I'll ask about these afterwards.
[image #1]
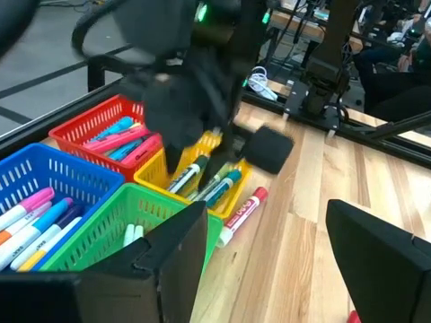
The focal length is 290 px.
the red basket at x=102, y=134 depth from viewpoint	430 mm
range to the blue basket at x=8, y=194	322 mm
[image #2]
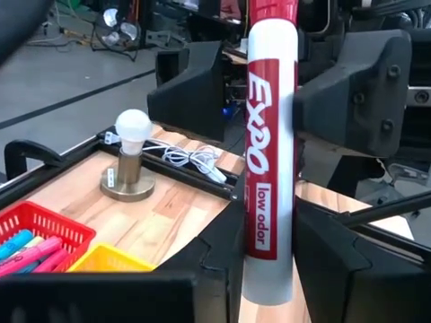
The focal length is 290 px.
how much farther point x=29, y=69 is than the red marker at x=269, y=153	3025 mm
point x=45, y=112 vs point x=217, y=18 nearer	point x=45, y=112
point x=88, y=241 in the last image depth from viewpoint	387 mm
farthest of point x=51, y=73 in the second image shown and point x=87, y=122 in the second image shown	point x=51, y=73 in the second image shown
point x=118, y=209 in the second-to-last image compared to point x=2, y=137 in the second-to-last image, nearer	point x=118, y=209 in the second-to-last image
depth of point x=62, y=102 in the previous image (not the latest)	2107 mm
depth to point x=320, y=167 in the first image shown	520 mm
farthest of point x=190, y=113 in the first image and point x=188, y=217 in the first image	point x=190, y=113 in the first image
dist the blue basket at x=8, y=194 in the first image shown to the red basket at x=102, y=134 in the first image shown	141 mm
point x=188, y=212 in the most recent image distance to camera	546 mm
